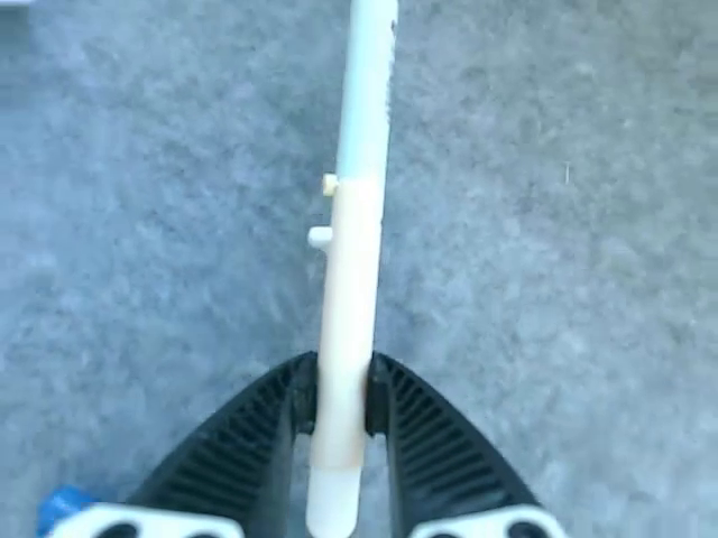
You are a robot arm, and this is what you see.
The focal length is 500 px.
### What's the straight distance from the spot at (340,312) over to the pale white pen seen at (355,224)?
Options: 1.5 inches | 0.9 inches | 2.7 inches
0.9 inches

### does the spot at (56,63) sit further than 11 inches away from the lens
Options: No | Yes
No

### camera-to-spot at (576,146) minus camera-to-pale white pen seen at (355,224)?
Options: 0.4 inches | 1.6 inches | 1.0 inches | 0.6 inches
1.6 inches

